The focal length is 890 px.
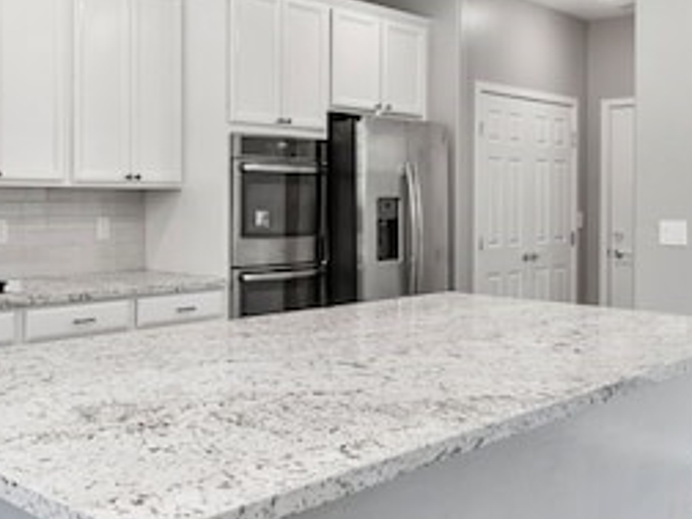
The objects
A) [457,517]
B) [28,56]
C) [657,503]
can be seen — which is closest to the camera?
[457,517]

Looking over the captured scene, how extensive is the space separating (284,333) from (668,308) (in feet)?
10.1

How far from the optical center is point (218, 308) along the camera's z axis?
14.0ft

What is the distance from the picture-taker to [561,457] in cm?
244

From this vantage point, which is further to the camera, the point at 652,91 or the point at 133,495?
the point at 652,91

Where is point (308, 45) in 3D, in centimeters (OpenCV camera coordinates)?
(-21, -115, 479)

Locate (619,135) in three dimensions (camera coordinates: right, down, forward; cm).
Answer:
(193, -92, 716)

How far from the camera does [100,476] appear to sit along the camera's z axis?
1169mm

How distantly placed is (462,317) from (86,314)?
1.58 metres

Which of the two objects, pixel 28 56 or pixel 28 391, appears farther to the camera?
pixel 28 56

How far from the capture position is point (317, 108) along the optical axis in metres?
4.86

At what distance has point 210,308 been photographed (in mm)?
4220

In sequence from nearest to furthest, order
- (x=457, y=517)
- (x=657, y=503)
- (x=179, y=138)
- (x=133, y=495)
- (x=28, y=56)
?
(x=133, y=495) → (x=457, y=517) → (x=657, y=503) → (x=28, y=56) → (x=179, y=138)

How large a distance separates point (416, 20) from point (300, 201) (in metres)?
1.54

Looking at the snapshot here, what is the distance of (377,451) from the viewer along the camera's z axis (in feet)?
4.58

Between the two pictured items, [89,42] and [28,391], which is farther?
[89,42]

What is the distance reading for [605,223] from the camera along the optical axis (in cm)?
727

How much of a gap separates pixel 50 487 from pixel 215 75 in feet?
11.3

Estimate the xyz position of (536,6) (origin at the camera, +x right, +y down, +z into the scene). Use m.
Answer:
(1.25, -1.75, 6.51)

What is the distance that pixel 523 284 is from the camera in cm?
649

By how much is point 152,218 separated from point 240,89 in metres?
0.83

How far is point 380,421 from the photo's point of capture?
1575 millimetres

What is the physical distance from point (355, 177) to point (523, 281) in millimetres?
2042
